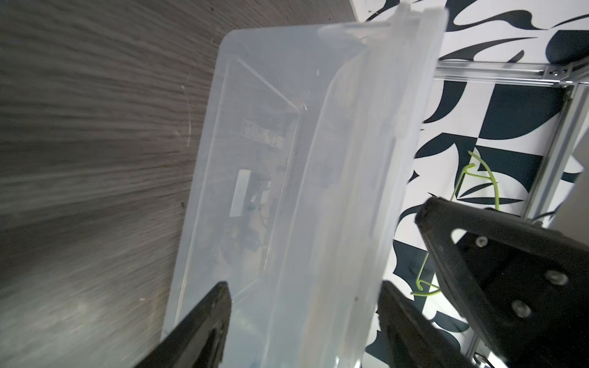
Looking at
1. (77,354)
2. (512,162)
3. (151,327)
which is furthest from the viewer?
(512,162)

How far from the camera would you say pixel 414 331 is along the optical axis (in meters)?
0.066

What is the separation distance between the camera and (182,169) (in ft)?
0.367

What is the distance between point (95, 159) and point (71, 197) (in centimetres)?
1.5

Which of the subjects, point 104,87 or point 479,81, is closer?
point 104,87

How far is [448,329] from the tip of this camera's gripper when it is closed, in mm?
794

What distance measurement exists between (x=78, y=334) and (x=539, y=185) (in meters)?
0.783

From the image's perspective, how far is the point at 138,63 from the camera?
0.083 m

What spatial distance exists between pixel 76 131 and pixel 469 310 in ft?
0.599

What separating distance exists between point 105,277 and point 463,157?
71.7cm

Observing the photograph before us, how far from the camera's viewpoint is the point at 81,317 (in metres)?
0.085

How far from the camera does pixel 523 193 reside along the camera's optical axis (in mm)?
519

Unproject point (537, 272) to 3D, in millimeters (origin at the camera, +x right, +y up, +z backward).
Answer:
(111, -42, -95)

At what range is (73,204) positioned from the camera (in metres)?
0.075

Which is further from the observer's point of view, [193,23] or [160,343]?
[193,23]

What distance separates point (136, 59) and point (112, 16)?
0.044 feet

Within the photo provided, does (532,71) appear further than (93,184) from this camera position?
Yes

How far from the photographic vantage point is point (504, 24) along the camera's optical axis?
36.5 cm

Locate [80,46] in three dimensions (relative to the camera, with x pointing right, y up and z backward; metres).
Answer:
(-0.072, 0.040, -0.068)

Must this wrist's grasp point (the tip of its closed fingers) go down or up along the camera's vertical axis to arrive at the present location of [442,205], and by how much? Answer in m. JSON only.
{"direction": "up", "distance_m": 0.039}

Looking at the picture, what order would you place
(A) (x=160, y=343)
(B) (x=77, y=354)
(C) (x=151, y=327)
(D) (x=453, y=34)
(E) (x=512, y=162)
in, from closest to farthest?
(A) (x=160, y=343), (B) (x=77, y=354), (C) (x=151, y=327), (D) (x=453, y=34), (E) (x=512, y=162)

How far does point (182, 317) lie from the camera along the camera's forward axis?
5.31 inches

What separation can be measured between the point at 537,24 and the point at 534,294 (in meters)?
0.488

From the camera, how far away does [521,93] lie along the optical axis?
19.68 inches

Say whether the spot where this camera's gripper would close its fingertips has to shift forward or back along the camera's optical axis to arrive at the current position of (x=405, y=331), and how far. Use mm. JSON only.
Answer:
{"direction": "back", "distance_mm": 25}

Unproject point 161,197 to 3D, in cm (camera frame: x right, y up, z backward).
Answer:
(-7.0, -1.0, -10.5)

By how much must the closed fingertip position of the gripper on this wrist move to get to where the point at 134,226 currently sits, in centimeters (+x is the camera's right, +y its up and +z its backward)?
(-7.7, 2.9, -0.1)
